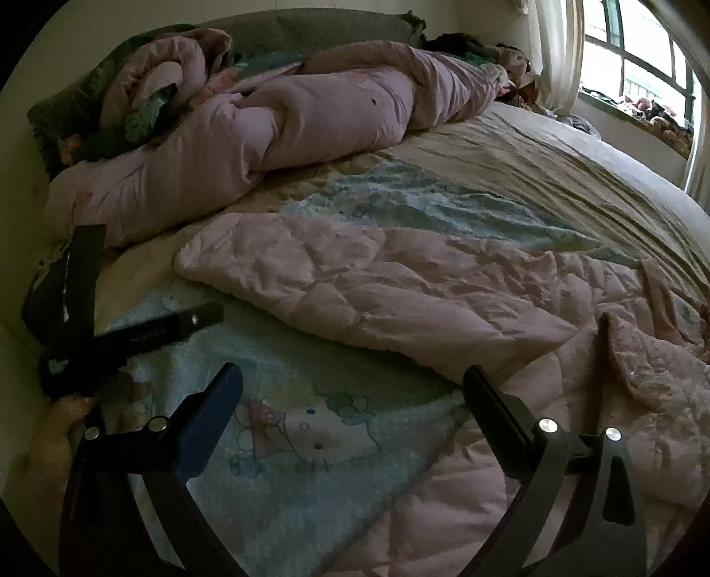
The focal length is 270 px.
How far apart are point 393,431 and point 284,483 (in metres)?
0.092

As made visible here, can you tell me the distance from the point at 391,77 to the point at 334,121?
0.720ft

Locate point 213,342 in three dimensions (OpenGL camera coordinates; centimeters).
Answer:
(-14.8, -5.3, -25.7)

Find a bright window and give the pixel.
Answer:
(643, 67)

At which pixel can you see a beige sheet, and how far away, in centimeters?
(555,177), 43.8 centimeters

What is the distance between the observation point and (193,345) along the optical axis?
254mm

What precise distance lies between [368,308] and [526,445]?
0.183 meters

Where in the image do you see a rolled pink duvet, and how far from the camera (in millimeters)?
(275, 120), 405 millimeters

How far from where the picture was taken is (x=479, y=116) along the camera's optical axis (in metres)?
0.793

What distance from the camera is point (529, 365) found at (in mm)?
171

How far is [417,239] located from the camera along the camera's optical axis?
0.988 ft

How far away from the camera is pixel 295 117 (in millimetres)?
406

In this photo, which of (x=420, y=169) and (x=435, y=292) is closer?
(x=435, y=292)

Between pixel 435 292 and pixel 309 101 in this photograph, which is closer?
pixel 435 292

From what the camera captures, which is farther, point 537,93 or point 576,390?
point 537,93

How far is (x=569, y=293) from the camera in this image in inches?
8.11

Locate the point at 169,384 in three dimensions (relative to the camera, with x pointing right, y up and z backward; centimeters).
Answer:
(-18.6, -9.3, -21.8)

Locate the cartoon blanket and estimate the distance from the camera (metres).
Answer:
(310, 444), 0.182 metres

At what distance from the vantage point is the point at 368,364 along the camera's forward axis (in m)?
0.225

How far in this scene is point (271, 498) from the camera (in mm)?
151

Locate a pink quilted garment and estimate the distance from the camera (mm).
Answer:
(400, 293), 244 mm

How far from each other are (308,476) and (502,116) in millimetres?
1266
